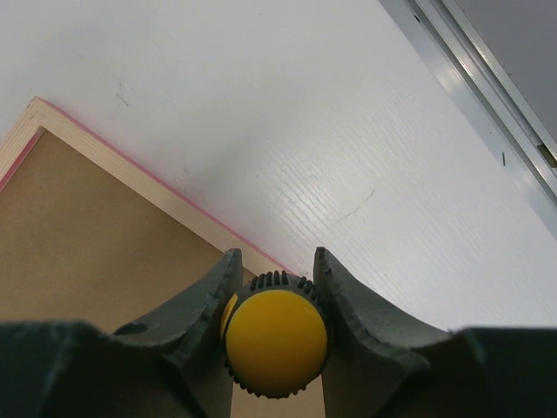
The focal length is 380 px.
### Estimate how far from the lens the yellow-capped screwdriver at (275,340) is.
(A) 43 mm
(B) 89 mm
(B)

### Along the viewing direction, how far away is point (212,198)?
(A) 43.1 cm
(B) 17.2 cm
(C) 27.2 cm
(C)

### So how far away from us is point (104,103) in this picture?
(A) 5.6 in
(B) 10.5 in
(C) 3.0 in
(B)

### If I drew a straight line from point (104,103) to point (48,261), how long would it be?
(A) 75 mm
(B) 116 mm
(B)

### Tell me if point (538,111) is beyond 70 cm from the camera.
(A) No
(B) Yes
(A)

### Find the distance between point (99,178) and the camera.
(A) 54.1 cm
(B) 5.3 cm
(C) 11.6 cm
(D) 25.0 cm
(D)

